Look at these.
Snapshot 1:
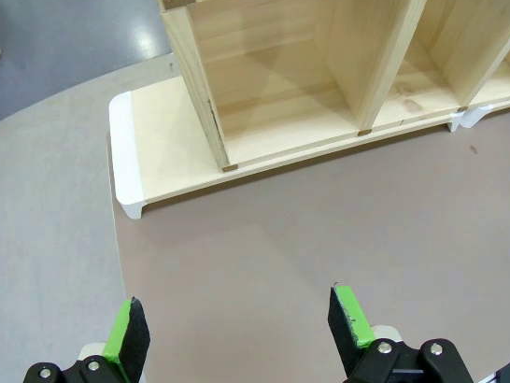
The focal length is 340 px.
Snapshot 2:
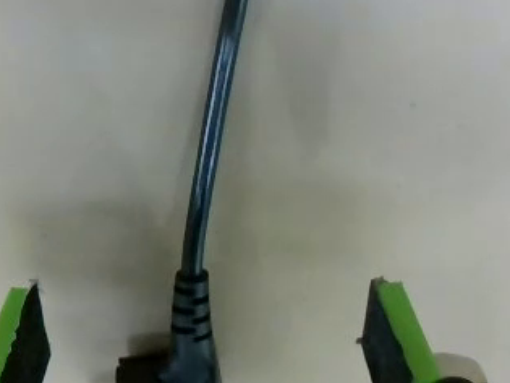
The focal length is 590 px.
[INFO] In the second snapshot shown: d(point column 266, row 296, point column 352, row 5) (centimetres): 10.1
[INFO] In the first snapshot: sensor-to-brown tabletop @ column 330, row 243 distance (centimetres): 46.4
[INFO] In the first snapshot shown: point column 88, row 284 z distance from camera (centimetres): 128.1
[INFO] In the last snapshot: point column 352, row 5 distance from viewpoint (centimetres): 16.9
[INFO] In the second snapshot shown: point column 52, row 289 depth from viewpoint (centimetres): 20.2
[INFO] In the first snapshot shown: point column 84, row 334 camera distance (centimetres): 120.9
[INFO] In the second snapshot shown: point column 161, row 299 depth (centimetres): 20.3
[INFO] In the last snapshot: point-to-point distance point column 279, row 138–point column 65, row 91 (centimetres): 6.9
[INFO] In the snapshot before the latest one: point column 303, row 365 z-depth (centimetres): 40.9
